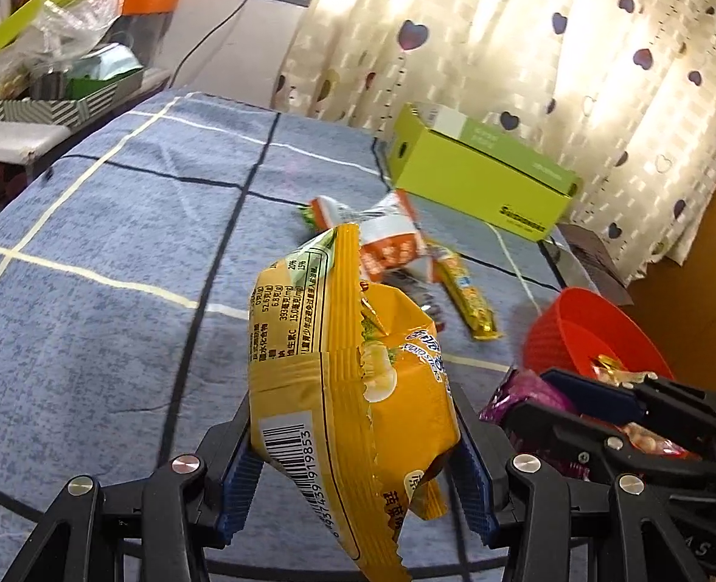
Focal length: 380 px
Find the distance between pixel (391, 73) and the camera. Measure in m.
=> Approximately 0.660 meters.
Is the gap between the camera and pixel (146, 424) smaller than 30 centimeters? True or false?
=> True
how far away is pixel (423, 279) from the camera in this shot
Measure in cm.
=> It's 31.0 centimeters away.
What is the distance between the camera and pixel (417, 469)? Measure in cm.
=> Roughly 8.1 centimeters from the viewpoint.
